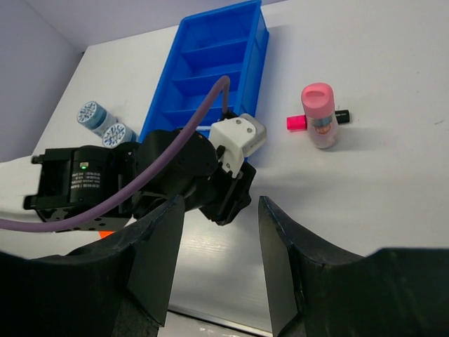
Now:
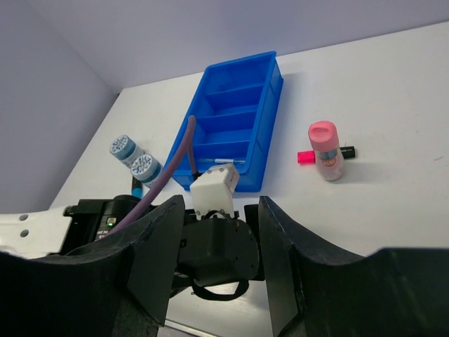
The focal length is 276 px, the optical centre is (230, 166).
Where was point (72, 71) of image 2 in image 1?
[22, 24]
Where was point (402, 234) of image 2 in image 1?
[399, 205]
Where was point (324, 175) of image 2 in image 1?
[316, 143]
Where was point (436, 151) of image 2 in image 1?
[437, 114]
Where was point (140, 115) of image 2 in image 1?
[109, 77]
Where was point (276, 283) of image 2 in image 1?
on the gripper
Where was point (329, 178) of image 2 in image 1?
[321, 146]
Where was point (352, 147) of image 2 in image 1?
[346, 111]
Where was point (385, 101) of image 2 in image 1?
[382, 58]
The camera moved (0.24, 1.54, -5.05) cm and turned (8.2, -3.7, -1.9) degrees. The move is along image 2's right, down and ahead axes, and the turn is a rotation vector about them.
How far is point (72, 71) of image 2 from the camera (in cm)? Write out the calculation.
In image 1: (22, 24)
Lens distortion: small
Without the rotation = (22, 24) rotated by (-8.2, 3.7, 1.9) degrees = (63, 70)
Disparity in x = 63 - 72 = -9 px, too small to triangulate
Depth by eye ≈ 96.0 cm
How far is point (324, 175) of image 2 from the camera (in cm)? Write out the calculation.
In image 1: (316, 143)
Lens distortion: small
Without the rotation = (316, 143) rotated by (-8.2, 3.7, 1.9) degrees = (336, 186)
Disparity in x = 336 - 324 = 12 px
Pixels from centre = 336 - 230 = 106 px
Depth = (focal length * move right - pixels from centre * move ahead) / disparity = (276 * 0.24 - 106 * (-5.05)) / 12 = (66.24 - (-535.3)) / 12 = 601.54 / 12 = 50.1 cm
